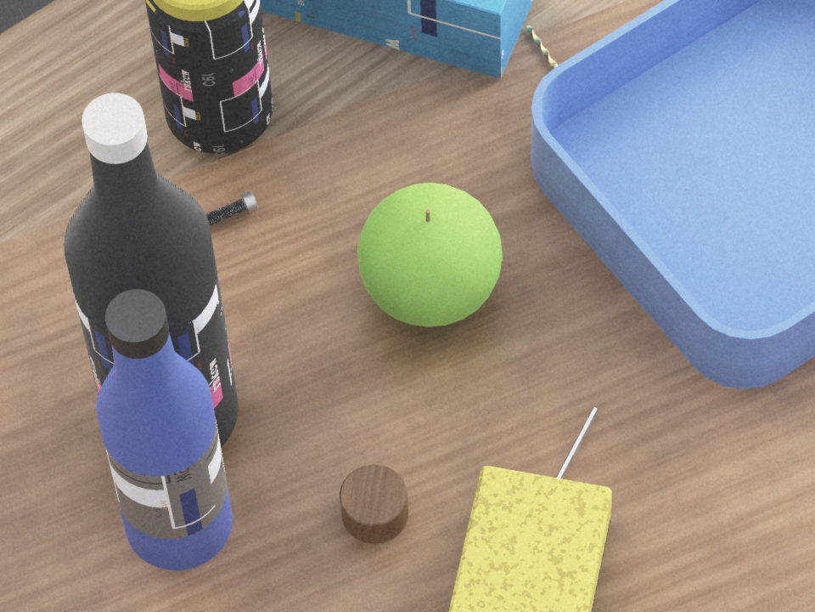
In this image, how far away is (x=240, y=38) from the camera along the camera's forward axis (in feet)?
5.95

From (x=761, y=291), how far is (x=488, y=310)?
0.16m

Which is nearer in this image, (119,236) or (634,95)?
(119,236)

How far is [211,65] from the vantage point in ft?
5.98

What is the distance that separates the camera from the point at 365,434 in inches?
71.43

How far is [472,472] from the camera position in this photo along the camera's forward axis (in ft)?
5.91

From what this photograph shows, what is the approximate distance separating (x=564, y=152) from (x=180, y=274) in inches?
11.36

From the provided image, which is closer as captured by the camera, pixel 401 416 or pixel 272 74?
pixel 401 416

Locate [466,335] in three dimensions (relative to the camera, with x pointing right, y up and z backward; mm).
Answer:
(34, -17, -1844)

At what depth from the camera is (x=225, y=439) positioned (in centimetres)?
181.1

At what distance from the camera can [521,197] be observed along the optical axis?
1.89 metres

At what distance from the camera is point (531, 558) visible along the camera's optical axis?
1.73 m

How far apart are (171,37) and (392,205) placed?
6.11 inches

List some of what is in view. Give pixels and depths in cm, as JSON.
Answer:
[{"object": "bottle", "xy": [146, 252], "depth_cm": 162.7}]

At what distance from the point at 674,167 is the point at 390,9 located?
0.19 m

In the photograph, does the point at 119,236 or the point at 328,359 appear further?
the point at 328,359

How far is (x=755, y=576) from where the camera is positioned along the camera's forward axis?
176.4 cm

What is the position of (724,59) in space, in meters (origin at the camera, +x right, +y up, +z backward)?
(0.189, 0.147, -1.928)
